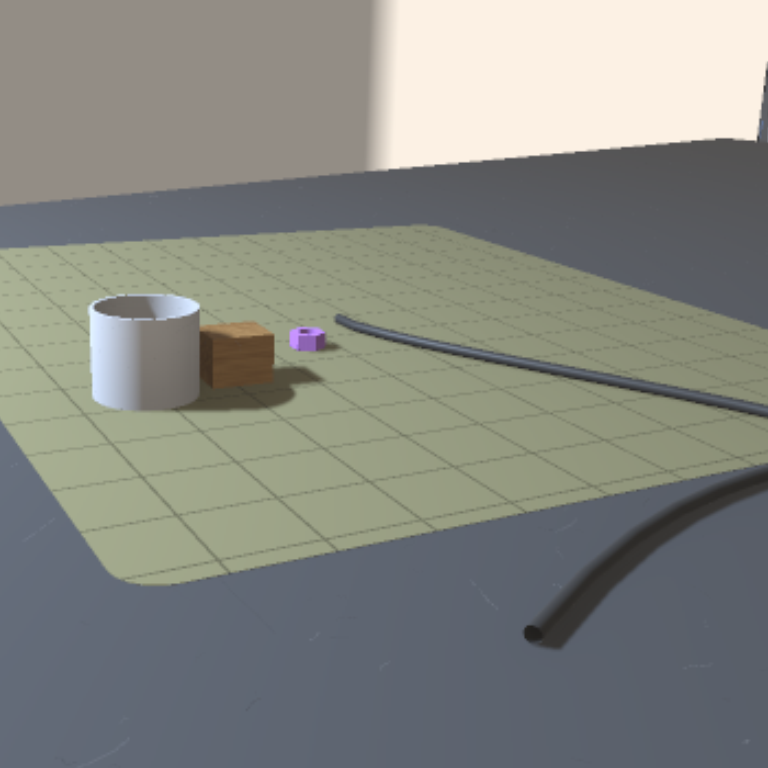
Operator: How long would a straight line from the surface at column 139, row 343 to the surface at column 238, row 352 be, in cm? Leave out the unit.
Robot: 5
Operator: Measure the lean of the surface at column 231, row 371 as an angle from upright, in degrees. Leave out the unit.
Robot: 0
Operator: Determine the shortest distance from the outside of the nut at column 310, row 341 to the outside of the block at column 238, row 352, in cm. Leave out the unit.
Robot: 3
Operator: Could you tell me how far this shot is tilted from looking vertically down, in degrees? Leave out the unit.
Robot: 72
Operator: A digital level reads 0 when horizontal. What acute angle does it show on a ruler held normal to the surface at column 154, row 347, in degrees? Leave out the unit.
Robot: 0
